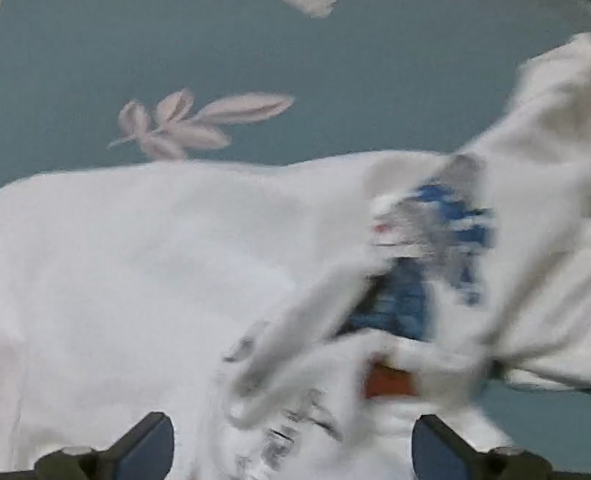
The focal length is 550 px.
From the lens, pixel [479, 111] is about 37.6 cm away.
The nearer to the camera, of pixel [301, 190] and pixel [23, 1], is pixel [301, 190].
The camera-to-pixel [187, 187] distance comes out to 25.8 cm.
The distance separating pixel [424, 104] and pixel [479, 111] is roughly 4.2 cm.
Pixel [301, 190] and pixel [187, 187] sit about 5.5 cm from each other.
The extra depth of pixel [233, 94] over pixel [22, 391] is 17.9 cm.
